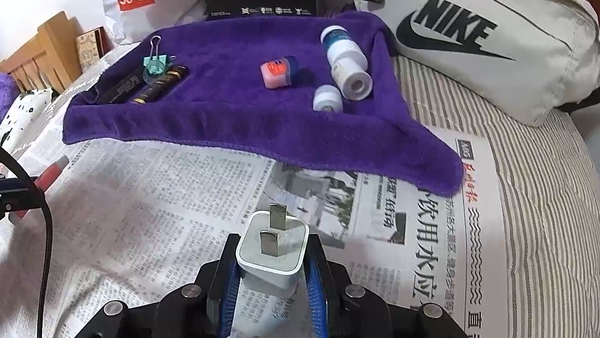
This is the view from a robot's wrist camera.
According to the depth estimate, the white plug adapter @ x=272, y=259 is 3.8 in from the camera.
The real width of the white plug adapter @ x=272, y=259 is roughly 1.0 in.
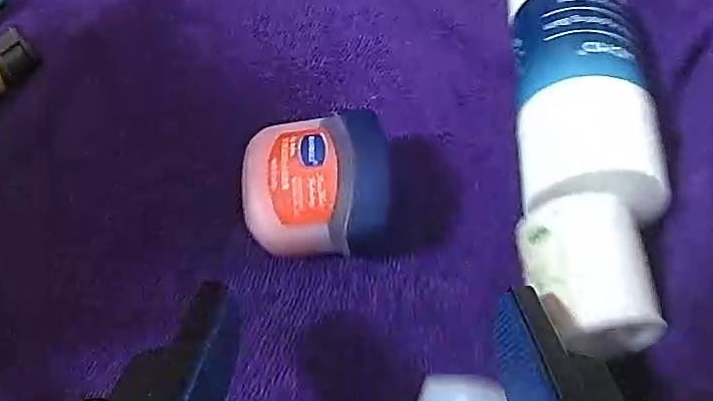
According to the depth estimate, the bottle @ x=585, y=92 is 5.4 in from the camera.
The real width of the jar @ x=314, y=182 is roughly 1.4 in.
